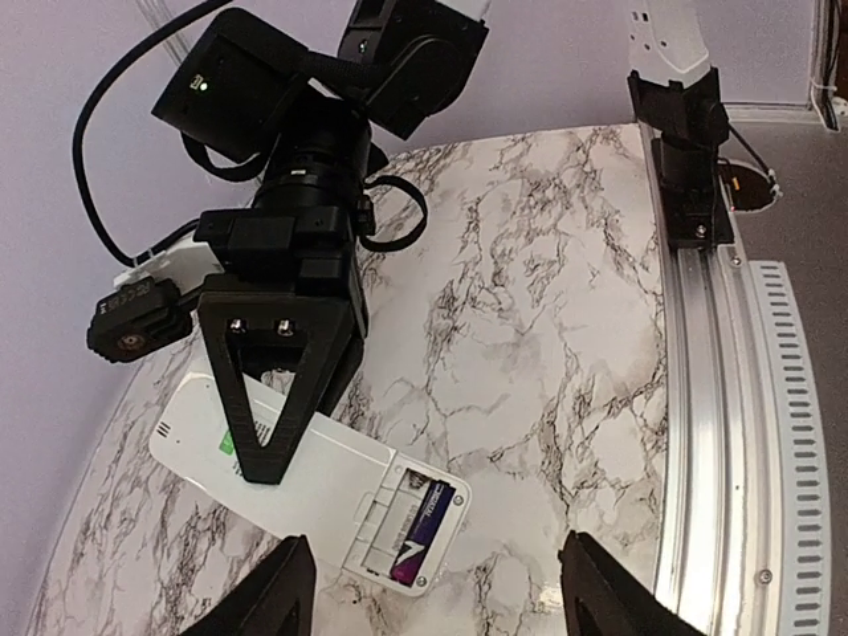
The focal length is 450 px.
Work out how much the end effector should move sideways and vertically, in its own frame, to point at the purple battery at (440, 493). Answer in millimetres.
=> 2 mm to the right; 42 mm down
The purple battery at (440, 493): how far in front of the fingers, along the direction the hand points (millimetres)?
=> 64 mm
